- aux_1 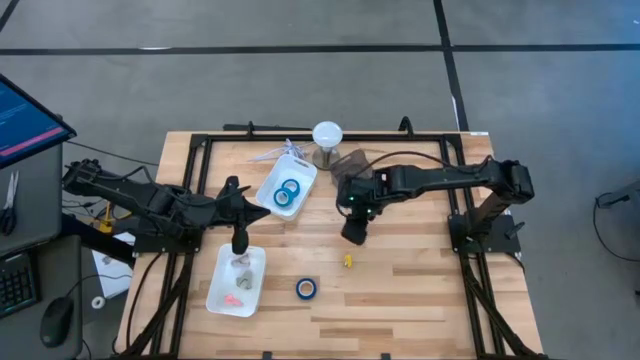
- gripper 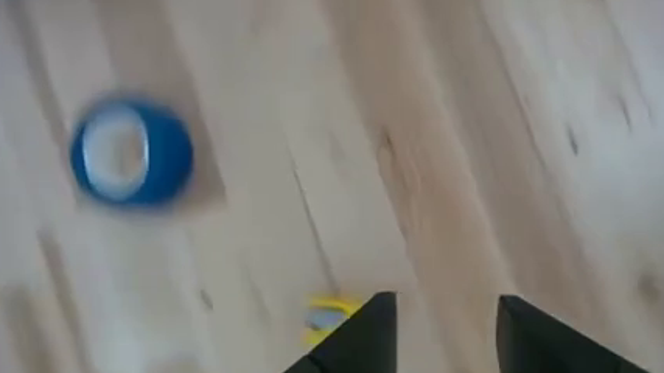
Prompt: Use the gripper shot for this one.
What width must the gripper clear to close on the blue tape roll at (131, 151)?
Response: 6.9 centimetres

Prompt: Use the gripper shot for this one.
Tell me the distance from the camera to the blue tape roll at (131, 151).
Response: 27.5 centimetres

